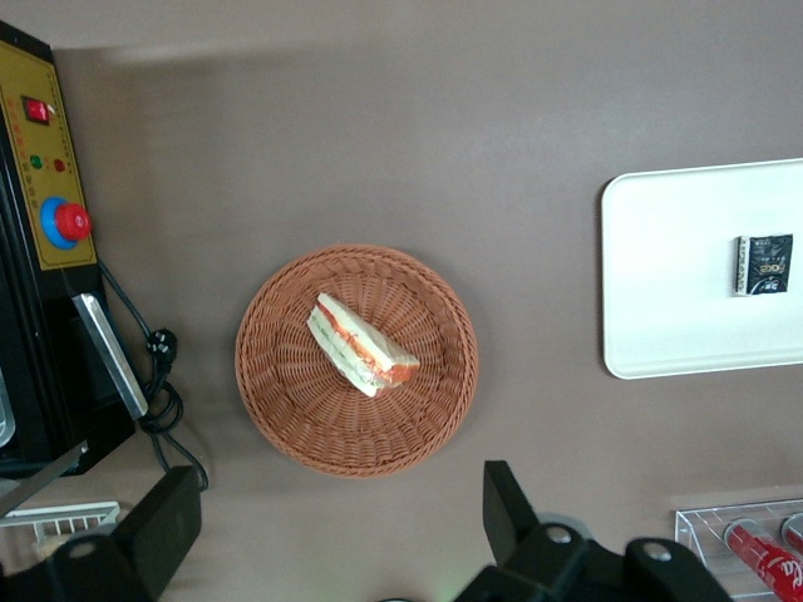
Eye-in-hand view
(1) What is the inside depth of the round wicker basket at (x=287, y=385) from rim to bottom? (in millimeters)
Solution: 44
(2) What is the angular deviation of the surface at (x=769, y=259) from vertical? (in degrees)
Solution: 84
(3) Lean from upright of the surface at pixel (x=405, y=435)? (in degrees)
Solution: 44
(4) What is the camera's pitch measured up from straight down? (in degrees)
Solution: 10
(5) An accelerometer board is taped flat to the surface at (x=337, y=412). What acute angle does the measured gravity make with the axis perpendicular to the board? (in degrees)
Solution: 2
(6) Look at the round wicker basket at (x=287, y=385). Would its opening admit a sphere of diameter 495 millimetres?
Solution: no
